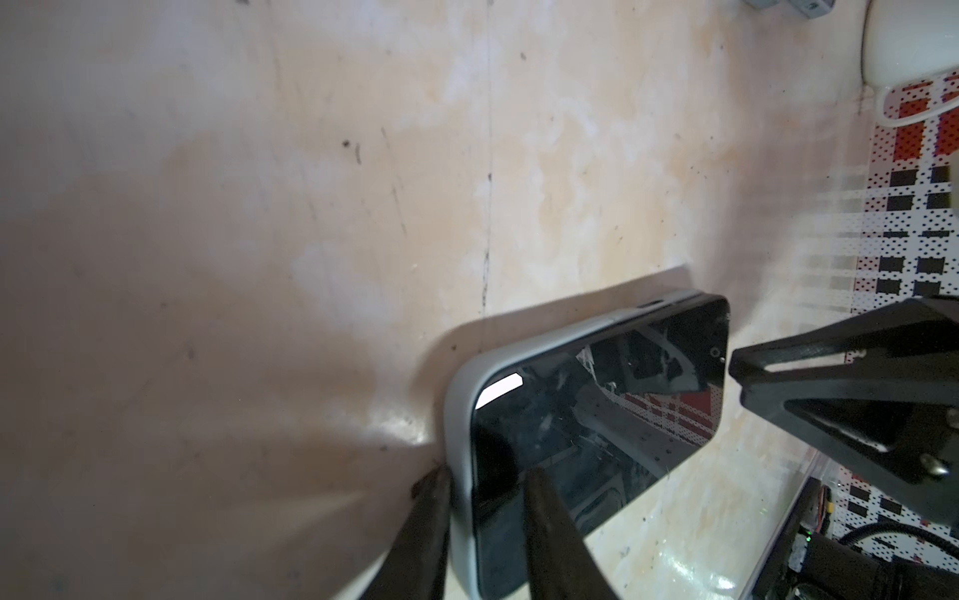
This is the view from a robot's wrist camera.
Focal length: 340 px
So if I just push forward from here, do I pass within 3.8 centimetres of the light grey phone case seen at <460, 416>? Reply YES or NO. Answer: YES
